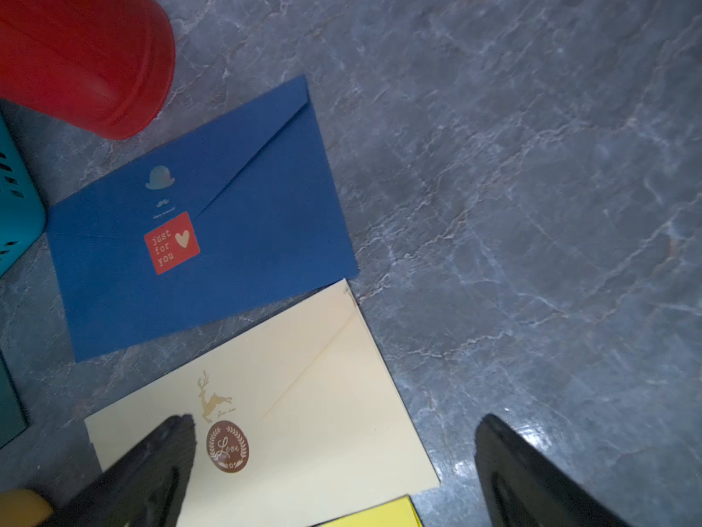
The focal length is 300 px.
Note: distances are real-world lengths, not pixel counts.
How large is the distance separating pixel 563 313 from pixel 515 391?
0.04 meters

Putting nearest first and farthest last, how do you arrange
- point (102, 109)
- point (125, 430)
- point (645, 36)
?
1. point (645, 36)
2. point (102, 109)
3. point (125, 430)

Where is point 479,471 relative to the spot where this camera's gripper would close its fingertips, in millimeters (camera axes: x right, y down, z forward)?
(46, 12, 2)

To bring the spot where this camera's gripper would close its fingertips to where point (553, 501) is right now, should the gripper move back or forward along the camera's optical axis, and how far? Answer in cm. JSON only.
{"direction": "back", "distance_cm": 2.9}

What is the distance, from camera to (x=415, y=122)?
0.503ft

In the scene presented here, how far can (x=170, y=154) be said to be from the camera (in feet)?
0.60

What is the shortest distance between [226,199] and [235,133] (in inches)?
1.46

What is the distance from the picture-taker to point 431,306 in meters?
0.15

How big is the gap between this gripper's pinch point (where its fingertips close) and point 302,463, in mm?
98

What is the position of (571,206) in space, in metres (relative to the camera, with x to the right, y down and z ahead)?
(0.100, -0.024, 0.141)

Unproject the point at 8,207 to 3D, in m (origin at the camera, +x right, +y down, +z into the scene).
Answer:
(-0.224, -0.034, 0.178)

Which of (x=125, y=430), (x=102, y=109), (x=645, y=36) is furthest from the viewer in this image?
(x=125, y=430)

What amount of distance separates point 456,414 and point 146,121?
24.6 centimetres

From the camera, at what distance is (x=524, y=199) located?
144 millimetres

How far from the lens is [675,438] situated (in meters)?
0.14

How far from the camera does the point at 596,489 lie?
0.465 ft

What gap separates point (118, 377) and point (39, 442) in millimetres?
100

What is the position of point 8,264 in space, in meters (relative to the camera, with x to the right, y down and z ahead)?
(-0.258, 0.001, 0.206)

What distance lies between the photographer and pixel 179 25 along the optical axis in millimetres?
180

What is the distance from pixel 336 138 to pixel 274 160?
0.04 meters

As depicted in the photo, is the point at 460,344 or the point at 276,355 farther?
the point at 276,355

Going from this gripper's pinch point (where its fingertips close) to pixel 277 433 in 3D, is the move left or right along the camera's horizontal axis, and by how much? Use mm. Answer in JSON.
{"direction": "left", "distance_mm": 39}

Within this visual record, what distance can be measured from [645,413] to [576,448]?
3.1 centimetres

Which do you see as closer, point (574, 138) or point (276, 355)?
point (574, 138)

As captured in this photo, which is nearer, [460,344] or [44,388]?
[460,344]

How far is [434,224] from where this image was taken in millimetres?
153

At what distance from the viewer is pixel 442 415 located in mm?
154
